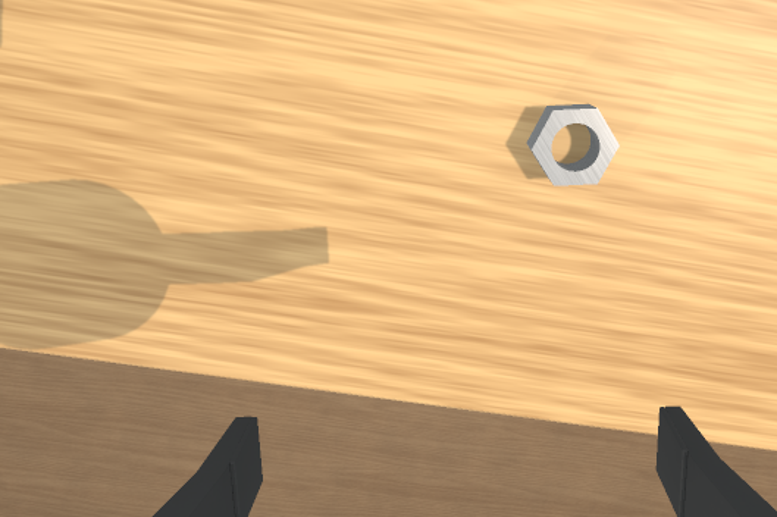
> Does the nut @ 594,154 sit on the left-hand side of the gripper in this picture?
nope
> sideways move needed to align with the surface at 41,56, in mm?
205 millimeters to the left, roughly.
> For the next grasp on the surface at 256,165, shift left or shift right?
Left, judging by the image.
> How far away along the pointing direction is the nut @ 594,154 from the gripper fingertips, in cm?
18.6 centimeters ahead.
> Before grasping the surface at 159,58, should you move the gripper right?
nope
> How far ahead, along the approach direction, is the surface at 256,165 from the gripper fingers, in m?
Still 0.195 meters.
